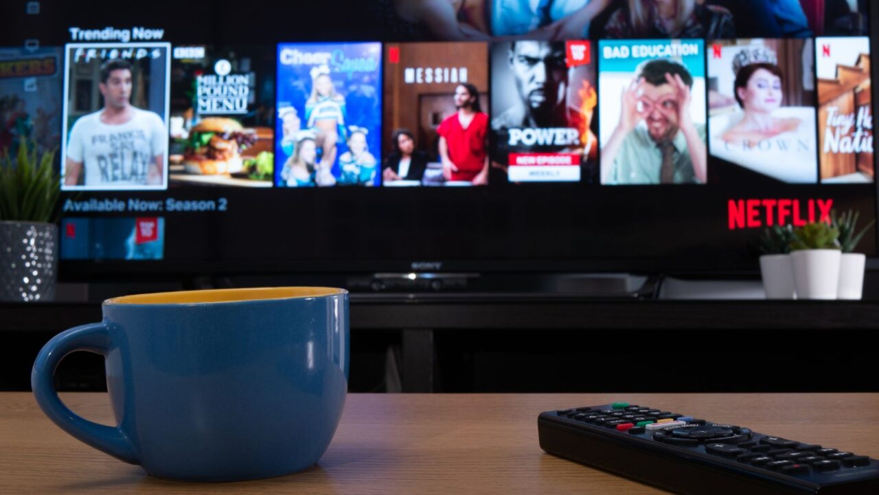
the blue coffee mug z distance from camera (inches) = 20.7
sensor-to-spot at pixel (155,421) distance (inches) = 20.8
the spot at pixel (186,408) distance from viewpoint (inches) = 20.7
